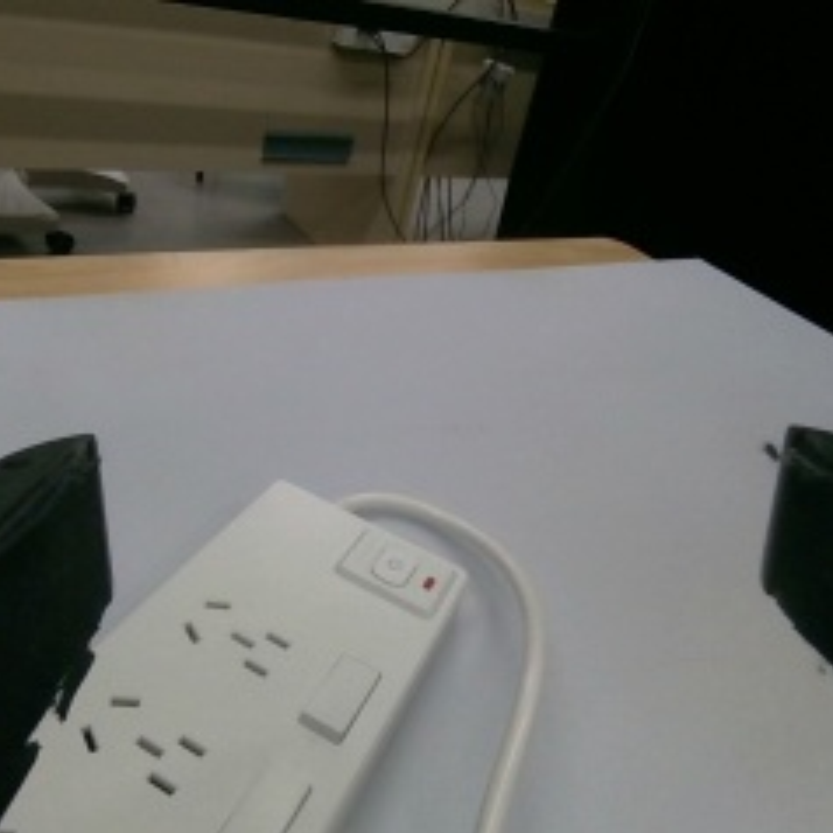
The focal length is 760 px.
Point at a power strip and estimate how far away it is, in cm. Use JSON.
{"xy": [215, 743], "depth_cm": 20.7}
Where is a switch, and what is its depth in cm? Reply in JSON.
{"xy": [334, 708], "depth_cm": 22.3}
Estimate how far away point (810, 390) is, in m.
0.536
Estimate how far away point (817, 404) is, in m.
0.520
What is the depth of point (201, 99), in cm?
149.0
